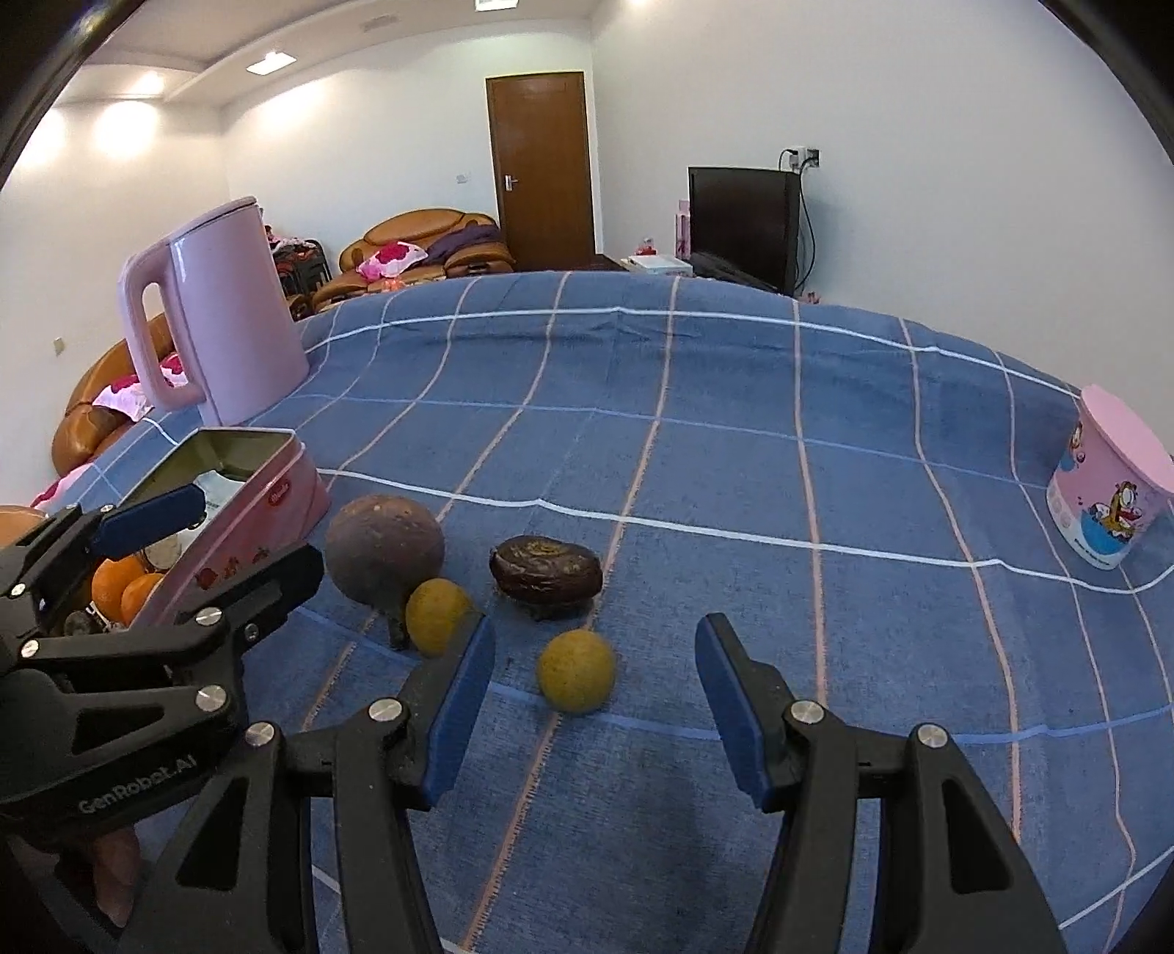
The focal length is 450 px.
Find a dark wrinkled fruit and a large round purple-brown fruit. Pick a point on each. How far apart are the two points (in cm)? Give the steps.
Dark wrinkled fruit: pixel (547, 568), depth ≈ 15.6 cm
Large round purple-brown fruit: pixel (385, 549), depth ≈ 15.0 cm
Difference in the image plane ≈ 5.9 cm
Depth difference = 15.6 - 15.0 = 0.6 cm
Straight-line distance = sqrt(difference in the image plane^2 + depth difference^2) = sqrt(5.9^2 + 0.6^2) = 5.9 cm
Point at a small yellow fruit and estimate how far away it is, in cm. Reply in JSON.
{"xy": [577, 670], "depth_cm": 13.0}
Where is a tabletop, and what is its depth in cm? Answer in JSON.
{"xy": [734, 439], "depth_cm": 24.9}
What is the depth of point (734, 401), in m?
0.272
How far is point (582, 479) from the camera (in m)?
0.229
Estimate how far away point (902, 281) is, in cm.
91.5
